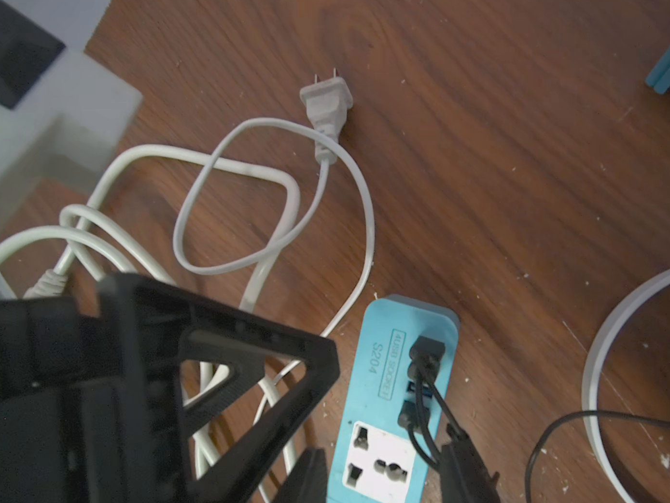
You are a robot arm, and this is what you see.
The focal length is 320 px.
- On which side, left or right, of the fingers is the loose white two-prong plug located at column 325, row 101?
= left
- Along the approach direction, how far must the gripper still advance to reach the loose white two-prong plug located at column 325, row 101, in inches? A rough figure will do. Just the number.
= 6
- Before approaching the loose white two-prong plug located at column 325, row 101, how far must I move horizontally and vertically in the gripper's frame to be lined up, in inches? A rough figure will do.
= 1 left and 4 up
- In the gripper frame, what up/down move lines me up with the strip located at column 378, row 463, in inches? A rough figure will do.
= 3 down
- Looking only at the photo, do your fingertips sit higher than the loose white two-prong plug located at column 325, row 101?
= no
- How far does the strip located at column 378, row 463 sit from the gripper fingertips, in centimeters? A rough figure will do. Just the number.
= 8
